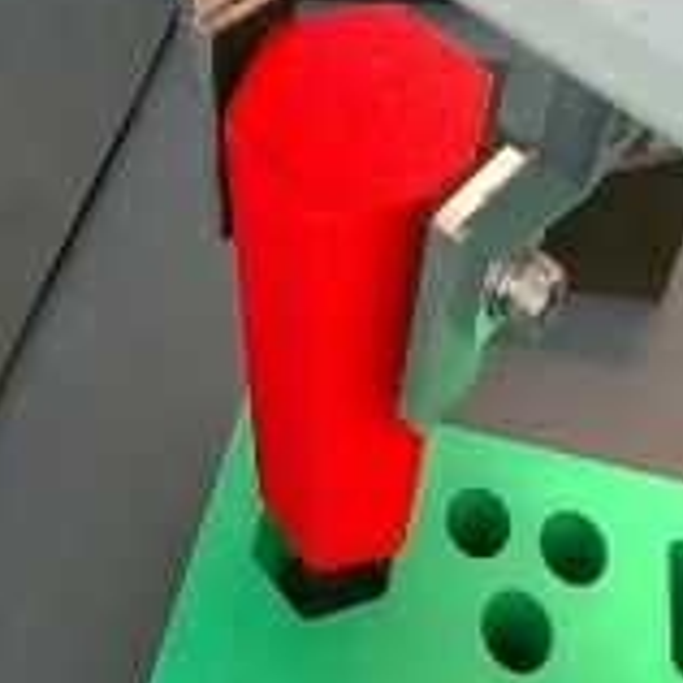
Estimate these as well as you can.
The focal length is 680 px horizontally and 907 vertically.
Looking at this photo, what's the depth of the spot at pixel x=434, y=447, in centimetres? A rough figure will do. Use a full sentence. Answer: The camera sees the spot at pixel x=434, y=447 at a depth of 25cm.
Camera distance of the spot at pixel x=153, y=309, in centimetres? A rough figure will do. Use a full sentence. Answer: The estimated depth of the spot at pixel x=153, y=309 from the camera is 37cm.
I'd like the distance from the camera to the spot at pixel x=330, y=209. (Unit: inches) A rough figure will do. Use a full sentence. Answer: The range from the camera to the spot at pixel x=330, y=209 is 5in.
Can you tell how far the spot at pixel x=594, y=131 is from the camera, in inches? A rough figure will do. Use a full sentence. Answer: The distance between the lens and the spot at pixel x=594, y=131 is 4in.
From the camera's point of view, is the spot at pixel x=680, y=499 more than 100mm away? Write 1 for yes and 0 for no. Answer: 1
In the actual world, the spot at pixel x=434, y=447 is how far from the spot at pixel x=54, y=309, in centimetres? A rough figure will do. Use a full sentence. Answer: The straight-line distance between the spot at pixel x=434, y=447 and the spot at pixel x=54, y=309 is 23cm.
